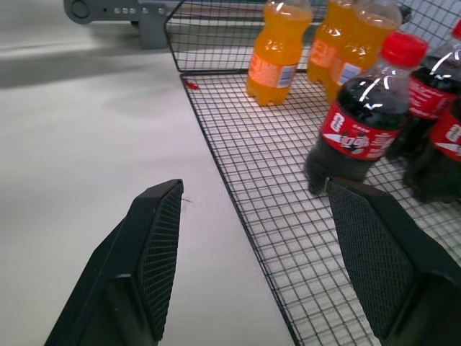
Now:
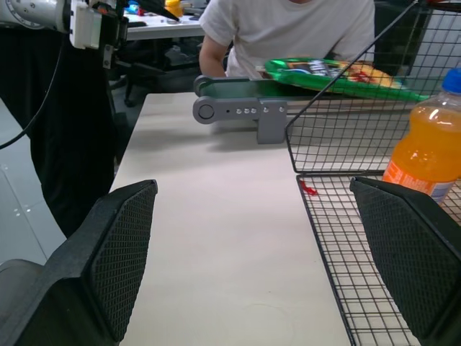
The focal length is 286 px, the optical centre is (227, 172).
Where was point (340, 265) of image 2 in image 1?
[217, 137]
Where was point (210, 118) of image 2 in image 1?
[86, 18]
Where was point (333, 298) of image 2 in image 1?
[212, 158]
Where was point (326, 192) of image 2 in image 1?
[207, 87]
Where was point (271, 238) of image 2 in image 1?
[160, 124]
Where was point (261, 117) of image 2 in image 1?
[141, 19]
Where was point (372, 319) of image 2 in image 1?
[240, 167]
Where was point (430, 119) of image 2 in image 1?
[277, 10]
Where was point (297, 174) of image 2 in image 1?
[180, 73]
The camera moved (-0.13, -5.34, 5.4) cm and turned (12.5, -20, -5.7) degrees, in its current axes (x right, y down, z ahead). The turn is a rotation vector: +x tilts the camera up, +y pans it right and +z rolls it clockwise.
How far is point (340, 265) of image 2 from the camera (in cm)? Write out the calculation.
In image 1: (217, 137)
Lens distortion: small
With the camera's turn undone = (217, 137) rotated by (-12.5, 20, 5.7) degrees = (321, 204)
Disparity in y = 204 - 265 = -61 px
Pixels from centre = 204 - 172 = 32 px
Depth = (focal length · move down - pixels from centre · move ahead) / disparity = (286 · (-5.34) - 32 · 5.4) / (-61) = (-1527.24 - 172.8) / (-61) = -1700.04 / (-61) = 27.9 cm
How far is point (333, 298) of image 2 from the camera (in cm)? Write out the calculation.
In image 1: (212, 158)
Lens distortion: small
With the camera's turn undone = (212, 158) rotated by (-12.5, 20, 5.7) degrees = (313, 226)
Disparity in y = 226 - 298 = -72 px
Pixels from centre = 226 - 172 = 54 px
Depth = (focal length · move down - pixels from centre · move ahead) / disparity = (286 · (-5.34) - 54 · 5.4) / (-72) = (-1527.24 - 291.6) / (-72) = -1818.84 / (-72) = 25.3 cm
